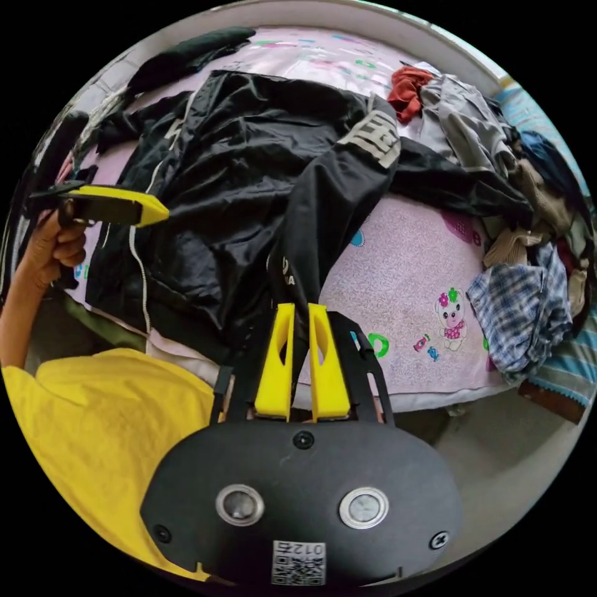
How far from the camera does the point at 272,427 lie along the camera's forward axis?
1.81 inches

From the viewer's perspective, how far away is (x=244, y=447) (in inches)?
1.57

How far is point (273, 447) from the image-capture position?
41mm

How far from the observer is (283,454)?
3.9 cm

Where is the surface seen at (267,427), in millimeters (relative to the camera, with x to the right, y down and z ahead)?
(-10, 39, 46)

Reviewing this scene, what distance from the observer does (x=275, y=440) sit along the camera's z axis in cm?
4.2

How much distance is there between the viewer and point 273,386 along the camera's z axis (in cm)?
6.5

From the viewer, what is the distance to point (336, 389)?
65 mm

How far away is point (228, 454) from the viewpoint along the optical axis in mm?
37

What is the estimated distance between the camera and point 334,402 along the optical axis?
60 mm

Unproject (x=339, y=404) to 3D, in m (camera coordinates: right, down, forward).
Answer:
(0.015, 0.038, 0.059)
